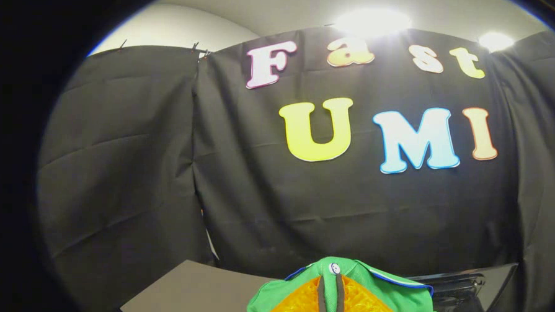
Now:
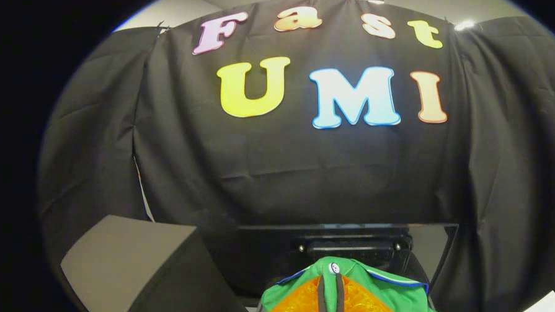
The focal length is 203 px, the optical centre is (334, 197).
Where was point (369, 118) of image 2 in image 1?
[432, 162]
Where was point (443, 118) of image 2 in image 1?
[493, 154]
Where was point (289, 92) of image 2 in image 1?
[355, 136]
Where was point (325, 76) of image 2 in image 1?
[388, 119]
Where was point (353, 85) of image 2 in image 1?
[415, 129]
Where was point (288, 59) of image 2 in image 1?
[350, 101]
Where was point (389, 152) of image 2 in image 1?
[449, 192]
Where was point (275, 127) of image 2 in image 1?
[343, 171]
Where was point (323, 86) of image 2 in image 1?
[387, 130]
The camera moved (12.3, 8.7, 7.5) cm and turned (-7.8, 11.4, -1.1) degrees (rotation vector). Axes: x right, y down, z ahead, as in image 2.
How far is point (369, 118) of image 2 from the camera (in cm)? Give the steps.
Same point in image 1: (432, 162)
Lens distortion: too large to triangulate
Estimated depth ~ 78.6 cm
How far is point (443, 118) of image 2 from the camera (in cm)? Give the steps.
Same point in image 1: (493, 154)
Lens distortion: too large to triangulate
Estimated depth ~ 80.6 cm
